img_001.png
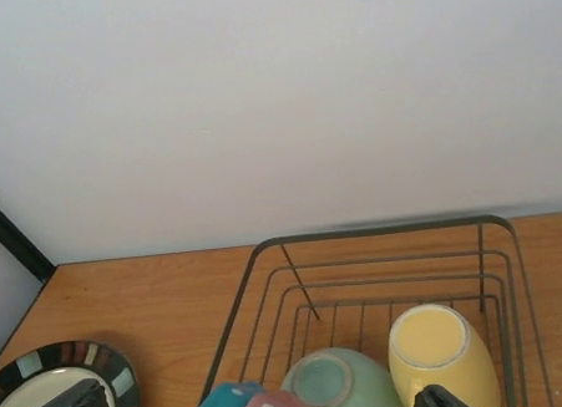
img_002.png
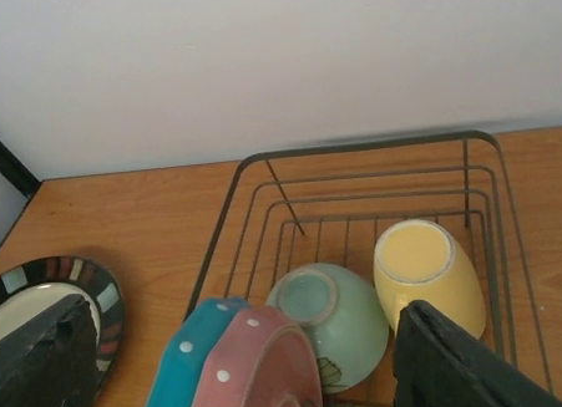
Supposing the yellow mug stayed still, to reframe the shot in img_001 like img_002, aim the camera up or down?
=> Down.
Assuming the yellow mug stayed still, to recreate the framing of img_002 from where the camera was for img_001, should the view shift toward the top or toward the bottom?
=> Toward the bottom.
